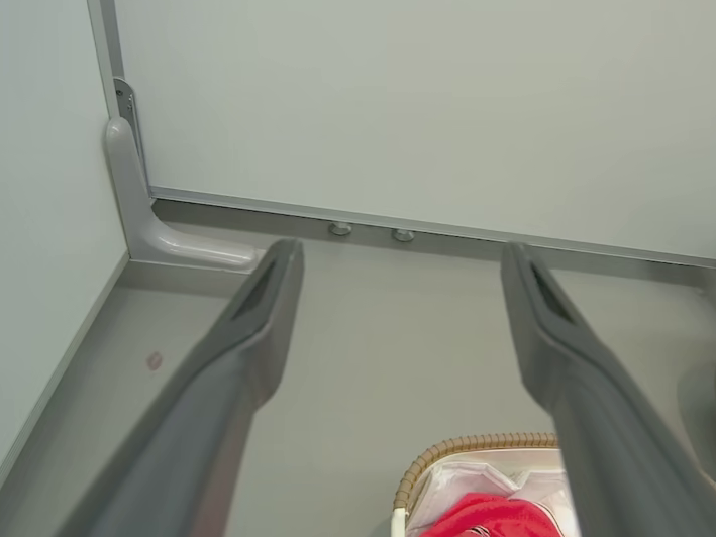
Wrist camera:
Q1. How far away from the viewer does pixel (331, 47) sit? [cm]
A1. Roughly 56.4 centimetres

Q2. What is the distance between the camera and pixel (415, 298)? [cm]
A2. Roughly 73.4 centimetres

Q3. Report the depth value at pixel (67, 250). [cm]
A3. Roughly 47.1 centimetres

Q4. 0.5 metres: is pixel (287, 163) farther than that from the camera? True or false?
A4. True

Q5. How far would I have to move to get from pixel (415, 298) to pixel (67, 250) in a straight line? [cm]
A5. Roughly 44.9 centimetres

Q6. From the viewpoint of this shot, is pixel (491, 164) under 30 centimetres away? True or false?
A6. False

